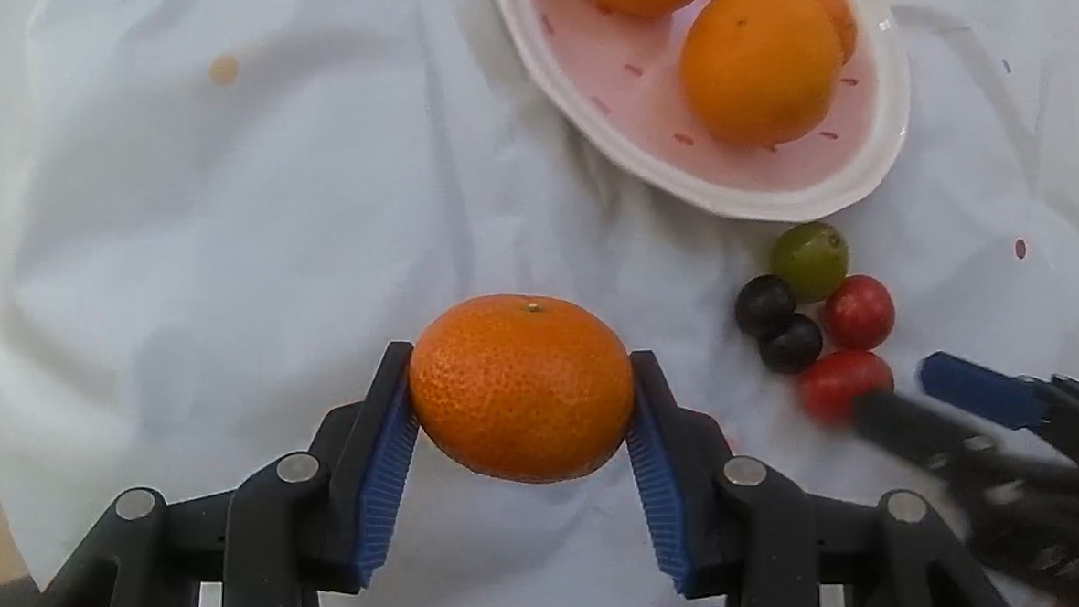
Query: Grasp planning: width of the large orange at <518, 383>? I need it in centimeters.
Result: 4.2
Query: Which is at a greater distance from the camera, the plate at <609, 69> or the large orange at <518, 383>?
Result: plate
